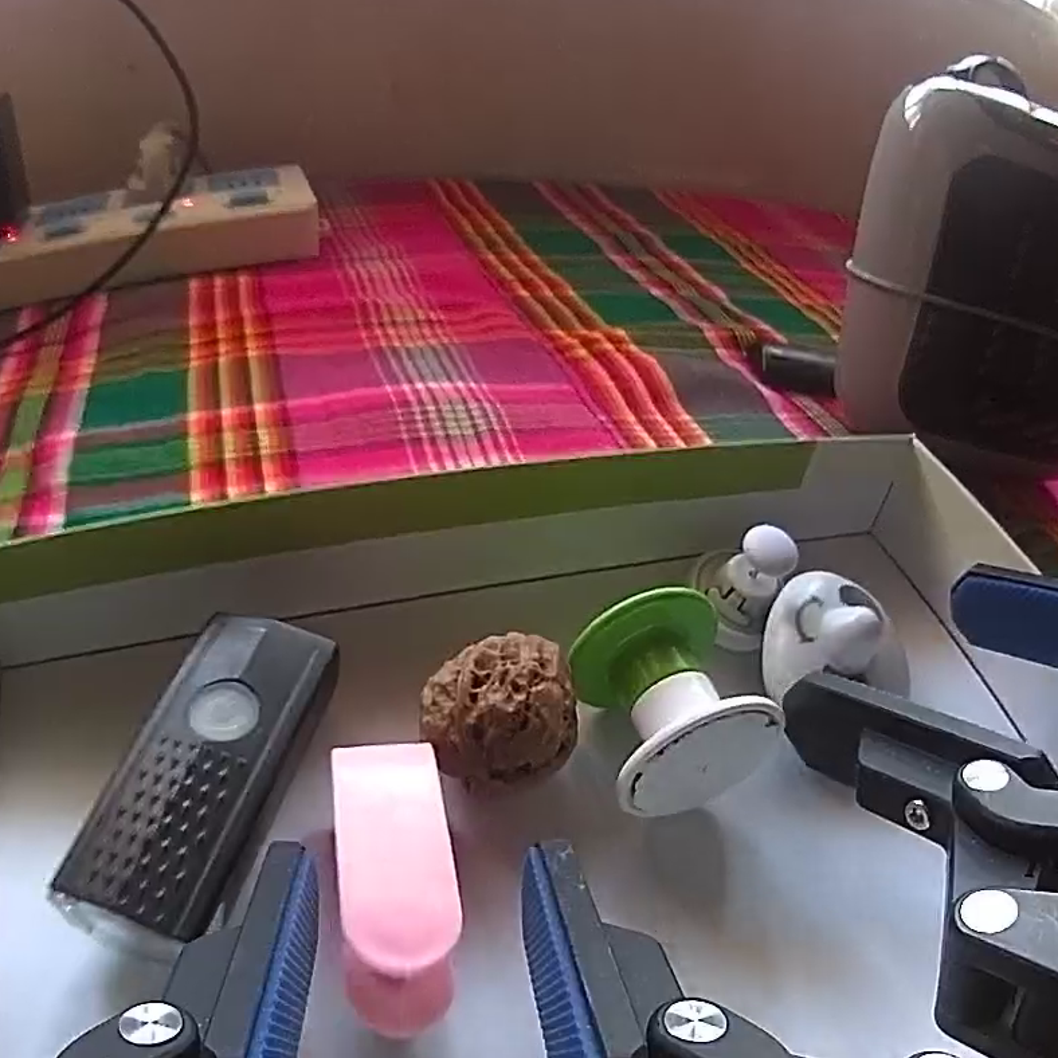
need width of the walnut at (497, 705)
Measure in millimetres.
28
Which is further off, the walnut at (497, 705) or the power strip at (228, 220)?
power strip
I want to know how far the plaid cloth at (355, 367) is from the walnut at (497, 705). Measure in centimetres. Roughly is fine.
16
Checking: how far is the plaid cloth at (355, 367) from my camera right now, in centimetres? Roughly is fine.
26
